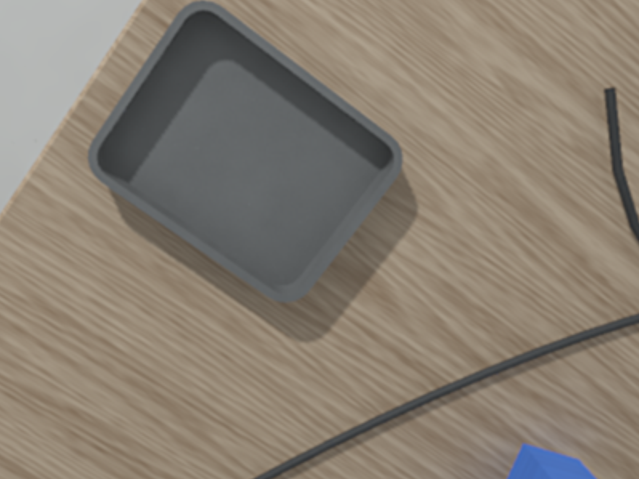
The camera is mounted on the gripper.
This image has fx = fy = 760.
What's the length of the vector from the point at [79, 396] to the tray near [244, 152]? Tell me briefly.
The distance is about 0.136 meters.
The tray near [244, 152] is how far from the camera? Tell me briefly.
It's 0.325 meters away.
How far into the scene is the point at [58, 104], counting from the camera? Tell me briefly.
The point at [58, 104] sits about 1.176 meters away.
